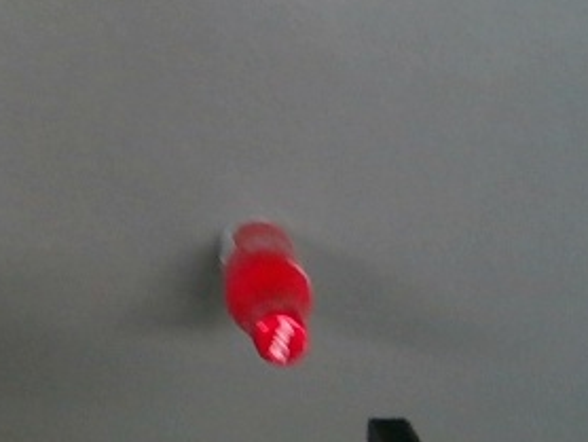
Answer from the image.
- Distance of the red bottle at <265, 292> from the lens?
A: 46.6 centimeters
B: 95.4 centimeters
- A: 46.6 centimeters
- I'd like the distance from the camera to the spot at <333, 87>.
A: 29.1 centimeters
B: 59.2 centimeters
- B: 59.2 centimeters
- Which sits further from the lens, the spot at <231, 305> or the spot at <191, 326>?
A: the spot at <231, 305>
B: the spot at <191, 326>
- B: the spot at <191, 326>
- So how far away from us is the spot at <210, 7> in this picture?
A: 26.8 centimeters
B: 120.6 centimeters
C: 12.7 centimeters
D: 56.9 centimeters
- D: 56.9 centimeters
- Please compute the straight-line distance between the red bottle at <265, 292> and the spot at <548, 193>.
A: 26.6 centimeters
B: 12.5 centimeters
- A: 26.6 centimeters
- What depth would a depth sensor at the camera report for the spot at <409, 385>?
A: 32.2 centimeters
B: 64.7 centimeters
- B: 64.7 centimeters
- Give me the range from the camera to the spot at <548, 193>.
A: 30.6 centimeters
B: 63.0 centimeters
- B: 63.0 centimeters
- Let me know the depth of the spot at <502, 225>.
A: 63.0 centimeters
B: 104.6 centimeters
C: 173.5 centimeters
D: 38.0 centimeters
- A: 63.0 centimeters
